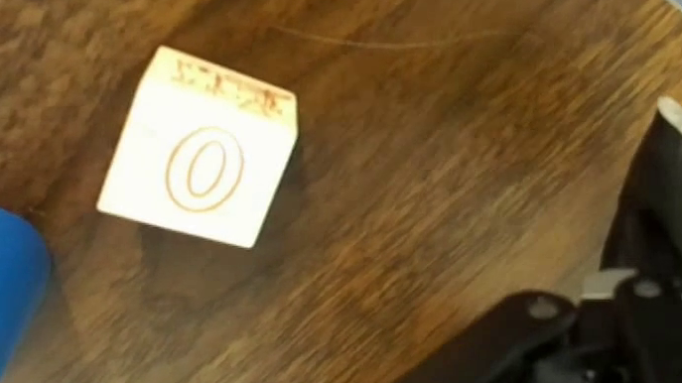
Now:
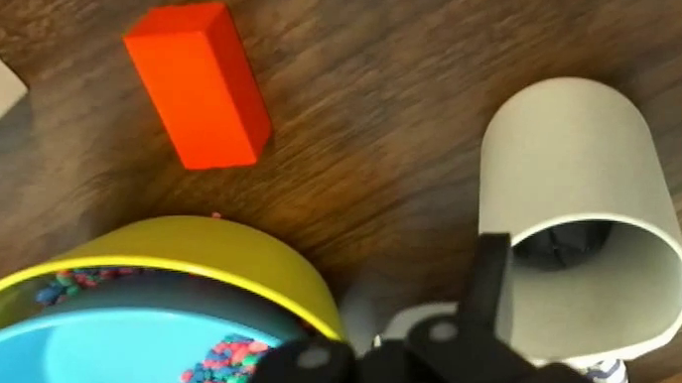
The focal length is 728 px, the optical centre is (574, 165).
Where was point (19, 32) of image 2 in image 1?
out of view
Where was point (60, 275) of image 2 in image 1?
out of view
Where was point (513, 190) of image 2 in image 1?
out of view
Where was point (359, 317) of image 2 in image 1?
out of view
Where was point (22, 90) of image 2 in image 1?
out of view
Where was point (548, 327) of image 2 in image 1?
out of view
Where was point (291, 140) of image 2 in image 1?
out of view
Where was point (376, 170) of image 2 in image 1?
out of view
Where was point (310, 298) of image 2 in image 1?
out of view
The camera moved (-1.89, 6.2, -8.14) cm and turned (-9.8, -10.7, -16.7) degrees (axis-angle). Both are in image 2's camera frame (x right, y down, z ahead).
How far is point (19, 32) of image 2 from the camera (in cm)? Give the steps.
In image 1: out of view, so can't triangulate
Estimated depth ≈ 29.2 cm
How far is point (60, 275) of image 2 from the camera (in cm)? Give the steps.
In image 1: out of view, so can't triangulate
Estimated depth ≈ 31.3 cm
